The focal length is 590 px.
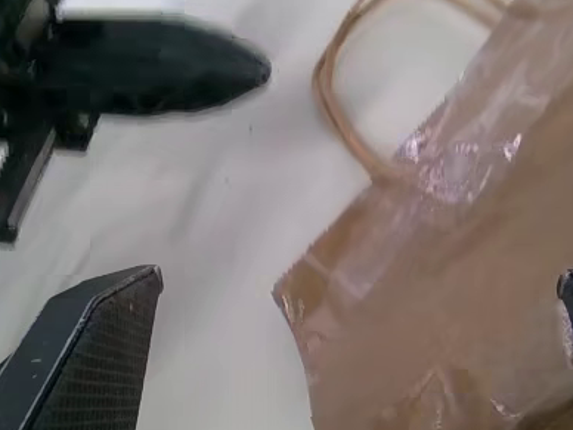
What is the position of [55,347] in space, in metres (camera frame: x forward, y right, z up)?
(0.067, -0.027, -0.016)

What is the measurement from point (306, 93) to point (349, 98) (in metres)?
0.025

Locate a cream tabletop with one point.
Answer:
[207, 342]

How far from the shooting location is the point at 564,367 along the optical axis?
10.8 cm

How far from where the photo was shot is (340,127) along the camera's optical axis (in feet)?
0.778

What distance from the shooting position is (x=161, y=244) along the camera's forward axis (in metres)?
0.265

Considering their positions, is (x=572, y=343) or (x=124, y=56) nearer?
(x=572, y=343)

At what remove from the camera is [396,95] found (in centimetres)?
22.9

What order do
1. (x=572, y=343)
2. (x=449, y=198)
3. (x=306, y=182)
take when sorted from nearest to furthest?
(x=572, y=343), (x=449, y=198), (x=306, y=182)

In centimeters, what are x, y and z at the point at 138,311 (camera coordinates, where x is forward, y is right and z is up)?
(9.0, -2.3, -1.5)

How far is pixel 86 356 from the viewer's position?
69mm

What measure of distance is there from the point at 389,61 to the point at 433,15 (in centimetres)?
2.5

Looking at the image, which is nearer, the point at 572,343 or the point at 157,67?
the point at 572,343

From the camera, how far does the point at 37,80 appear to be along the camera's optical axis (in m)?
0.182

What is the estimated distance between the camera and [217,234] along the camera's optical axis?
0.248 meters

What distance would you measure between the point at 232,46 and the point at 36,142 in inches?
2.98

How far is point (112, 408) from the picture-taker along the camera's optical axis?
0.077 m

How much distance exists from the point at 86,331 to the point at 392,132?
0.170 metres
